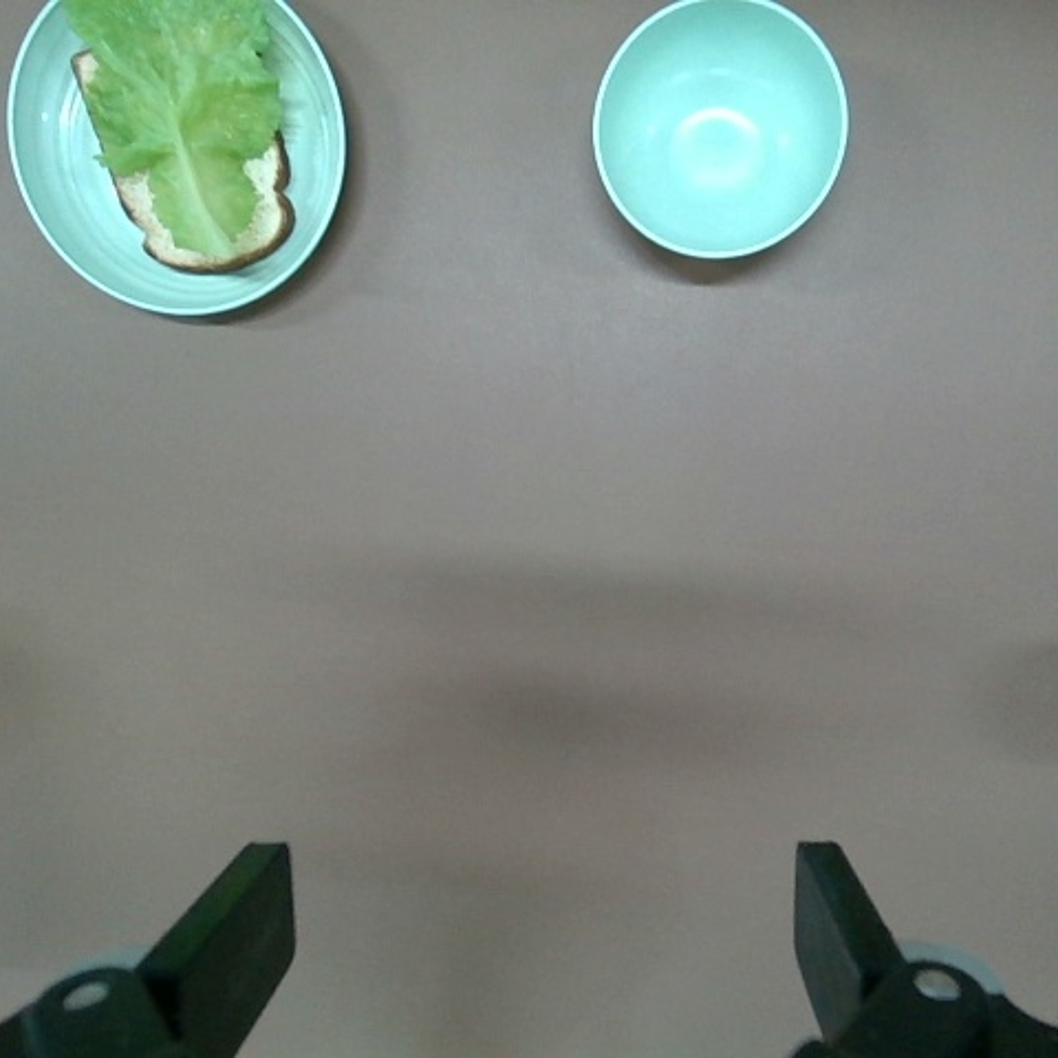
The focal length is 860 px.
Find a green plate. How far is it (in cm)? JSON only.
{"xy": [67, 188], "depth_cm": 50.8}
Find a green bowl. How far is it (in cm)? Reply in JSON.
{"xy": [721, 100], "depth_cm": 48.7}
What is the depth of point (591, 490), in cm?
53.8
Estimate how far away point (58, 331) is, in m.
0.536
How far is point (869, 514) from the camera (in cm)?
53.3
